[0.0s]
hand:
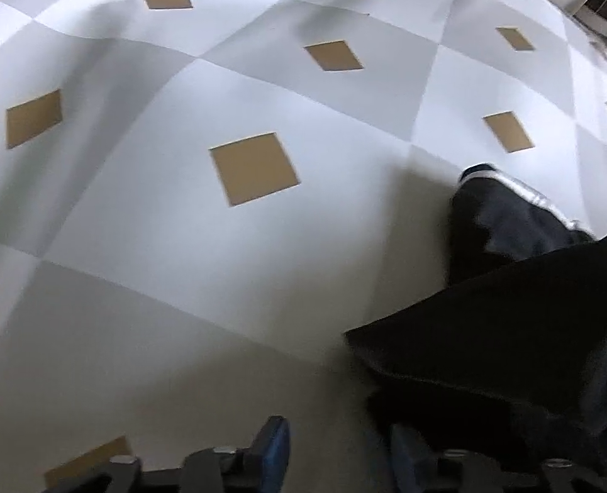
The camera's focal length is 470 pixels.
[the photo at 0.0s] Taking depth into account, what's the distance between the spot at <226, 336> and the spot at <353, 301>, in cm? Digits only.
6.6

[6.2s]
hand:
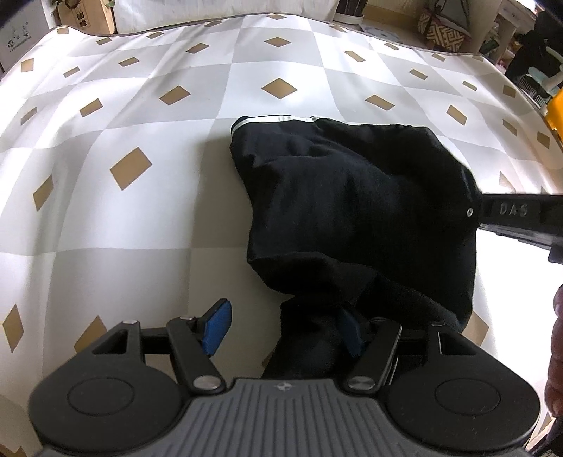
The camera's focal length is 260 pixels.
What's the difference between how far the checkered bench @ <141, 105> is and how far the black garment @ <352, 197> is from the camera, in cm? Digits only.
15.1

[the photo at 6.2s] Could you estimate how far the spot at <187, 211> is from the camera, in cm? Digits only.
22.7

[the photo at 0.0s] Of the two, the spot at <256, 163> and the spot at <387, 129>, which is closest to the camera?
spot at <256, 163>

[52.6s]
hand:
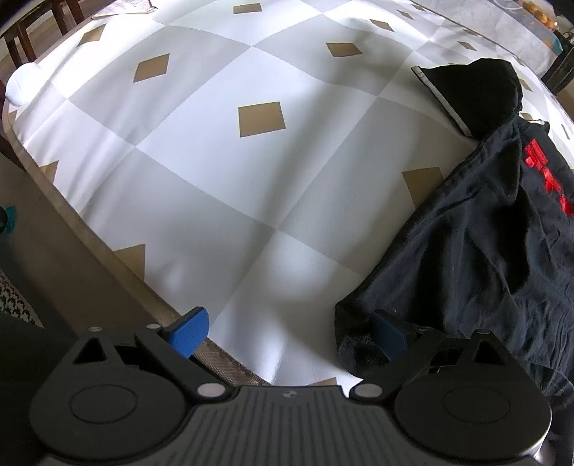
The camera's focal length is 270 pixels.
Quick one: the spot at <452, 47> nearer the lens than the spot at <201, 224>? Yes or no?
no

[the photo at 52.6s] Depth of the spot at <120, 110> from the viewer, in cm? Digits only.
22.5

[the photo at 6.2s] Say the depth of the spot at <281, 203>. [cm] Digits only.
17.8

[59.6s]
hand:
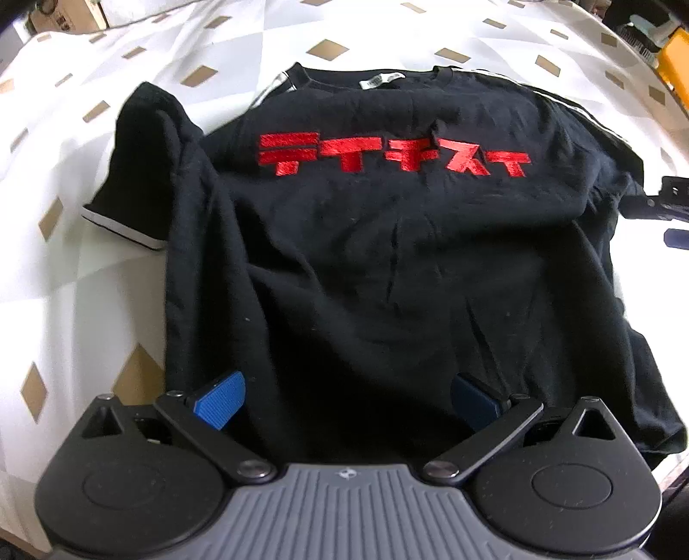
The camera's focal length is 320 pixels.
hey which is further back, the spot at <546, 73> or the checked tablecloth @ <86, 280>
spot at <546, 73>

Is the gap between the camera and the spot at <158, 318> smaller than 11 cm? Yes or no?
no

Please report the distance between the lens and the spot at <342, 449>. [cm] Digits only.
16.0

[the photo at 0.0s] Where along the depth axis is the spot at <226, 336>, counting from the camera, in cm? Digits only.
21.1

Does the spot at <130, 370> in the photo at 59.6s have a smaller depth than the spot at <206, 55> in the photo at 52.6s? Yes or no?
yes

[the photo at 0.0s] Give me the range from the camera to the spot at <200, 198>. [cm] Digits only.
24.7

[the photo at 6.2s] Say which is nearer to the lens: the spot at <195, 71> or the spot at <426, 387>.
spot at <426, 387>

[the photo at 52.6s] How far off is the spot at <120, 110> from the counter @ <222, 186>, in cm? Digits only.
17.1

